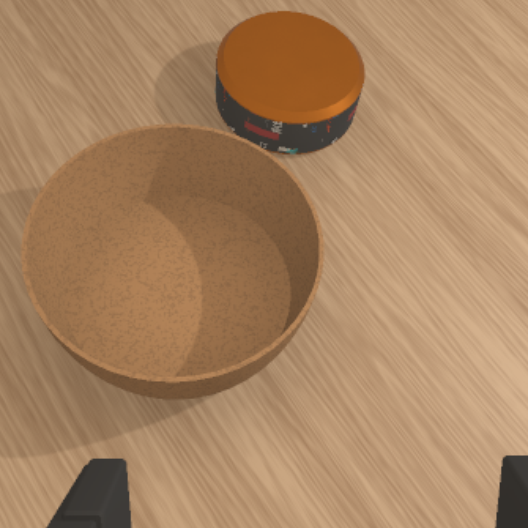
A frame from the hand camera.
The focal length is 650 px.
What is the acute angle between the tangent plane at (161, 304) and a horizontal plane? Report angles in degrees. 0
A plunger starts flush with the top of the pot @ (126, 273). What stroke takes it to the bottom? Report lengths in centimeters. 5
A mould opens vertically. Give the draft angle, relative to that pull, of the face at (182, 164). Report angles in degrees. 10
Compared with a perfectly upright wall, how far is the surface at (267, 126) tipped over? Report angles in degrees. 1
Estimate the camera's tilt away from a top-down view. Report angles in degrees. 29
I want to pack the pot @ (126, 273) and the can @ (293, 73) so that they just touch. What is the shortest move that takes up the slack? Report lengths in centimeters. 4
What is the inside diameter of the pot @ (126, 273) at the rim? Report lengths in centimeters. 12
